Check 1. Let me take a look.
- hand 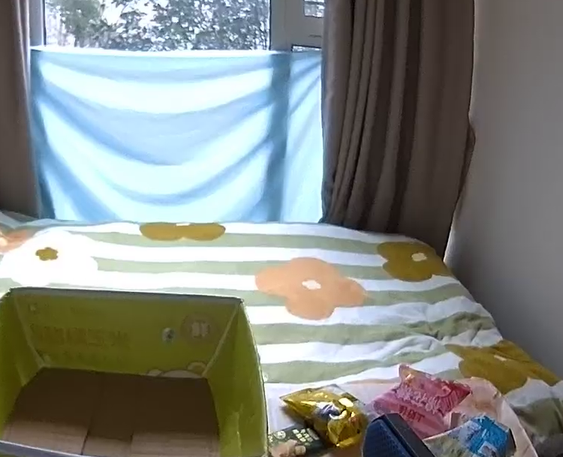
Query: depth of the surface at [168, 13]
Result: 1.52 m.
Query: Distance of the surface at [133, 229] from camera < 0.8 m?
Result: No
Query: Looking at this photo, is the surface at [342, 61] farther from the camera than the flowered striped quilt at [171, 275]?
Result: Yes
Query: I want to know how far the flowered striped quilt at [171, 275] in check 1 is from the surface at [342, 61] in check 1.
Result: Around 0.89 m.
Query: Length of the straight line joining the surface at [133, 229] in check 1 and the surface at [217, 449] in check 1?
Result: My estimate is 1.02 m.
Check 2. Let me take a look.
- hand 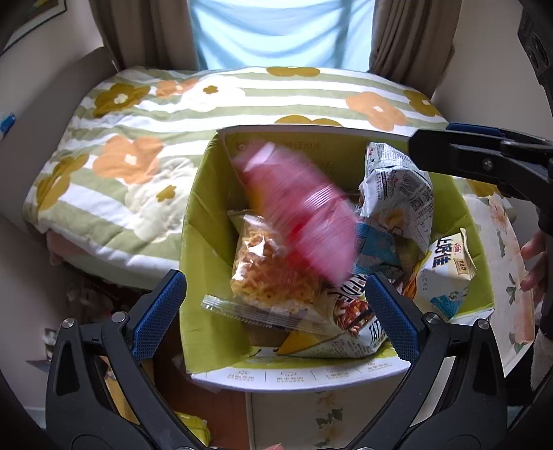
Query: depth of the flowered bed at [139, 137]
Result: 0.62 m.
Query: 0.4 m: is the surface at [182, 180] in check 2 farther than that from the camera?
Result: Yes
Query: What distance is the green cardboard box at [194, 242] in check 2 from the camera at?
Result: Estimated at 0.17 m.
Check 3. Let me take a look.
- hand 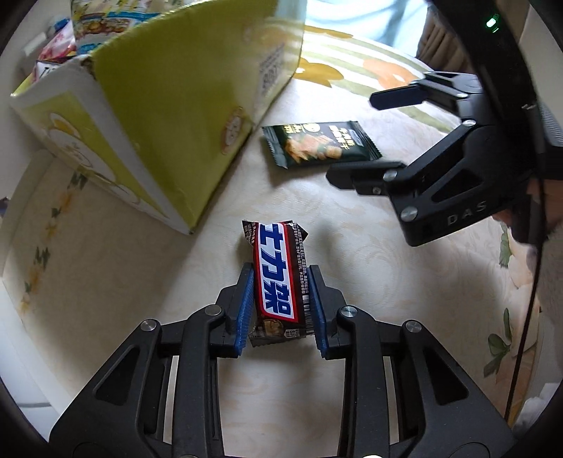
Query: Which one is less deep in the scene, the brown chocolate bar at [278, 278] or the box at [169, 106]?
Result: Going with the box.
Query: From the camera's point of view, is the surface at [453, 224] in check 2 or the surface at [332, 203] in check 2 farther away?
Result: Looks like the surface at [453, 224] in check 2.
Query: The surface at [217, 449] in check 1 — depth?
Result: It's roughly 0.47 m from the lens.
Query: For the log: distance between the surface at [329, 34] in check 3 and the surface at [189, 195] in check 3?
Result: I'd say 1.05 m.
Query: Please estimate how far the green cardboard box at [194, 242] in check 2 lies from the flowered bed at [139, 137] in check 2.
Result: Estimated: 0.68 m.
